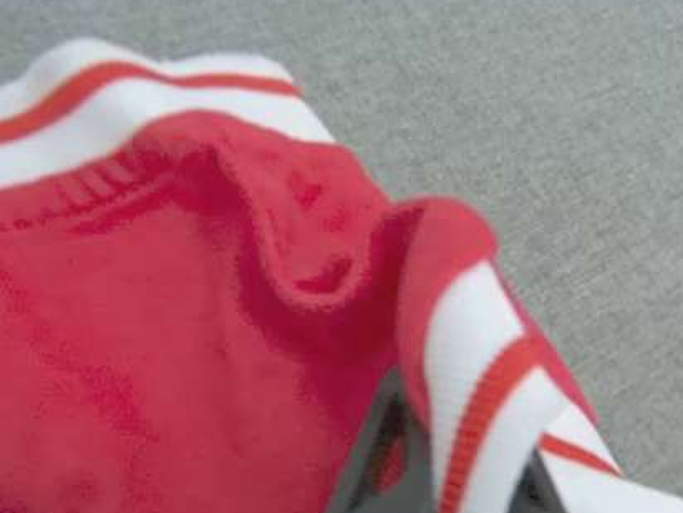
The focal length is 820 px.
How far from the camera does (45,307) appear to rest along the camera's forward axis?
0.414 feet

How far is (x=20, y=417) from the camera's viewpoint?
4.65 inches

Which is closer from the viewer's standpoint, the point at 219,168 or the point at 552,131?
the point at 219,168

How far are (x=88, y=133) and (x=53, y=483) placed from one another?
0.055 metres

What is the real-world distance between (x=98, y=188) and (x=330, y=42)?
0.063 meters

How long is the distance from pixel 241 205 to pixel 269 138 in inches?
0.56

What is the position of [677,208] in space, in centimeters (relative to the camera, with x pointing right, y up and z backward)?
(7.9, 1.1, -18.5)

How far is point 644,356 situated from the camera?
159mm

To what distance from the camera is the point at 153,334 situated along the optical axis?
0.129m

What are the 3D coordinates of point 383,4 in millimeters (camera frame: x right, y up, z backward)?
(10, 57, -186)

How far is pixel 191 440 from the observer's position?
0.121m

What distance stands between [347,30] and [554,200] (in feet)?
0.188

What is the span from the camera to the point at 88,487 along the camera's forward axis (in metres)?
0.117

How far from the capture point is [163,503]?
0.117m

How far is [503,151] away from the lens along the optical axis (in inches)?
6.82

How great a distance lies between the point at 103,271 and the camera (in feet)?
0.431

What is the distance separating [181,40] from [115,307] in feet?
0.189

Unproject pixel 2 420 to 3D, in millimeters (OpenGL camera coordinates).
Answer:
(-46, -23, -117)

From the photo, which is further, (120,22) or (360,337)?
(120,22)
